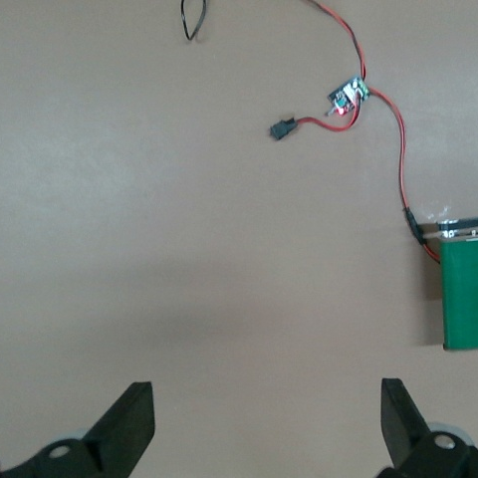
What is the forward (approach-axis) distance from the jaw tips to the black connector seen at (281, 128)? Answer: 15.5 inches or so.
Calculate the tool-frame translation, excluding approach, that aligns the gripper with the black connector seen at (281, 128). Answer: Move 0.3 inches to the left and 7.4 inches up.
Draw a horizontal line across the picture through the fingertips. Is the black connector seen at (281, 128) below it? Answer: No.
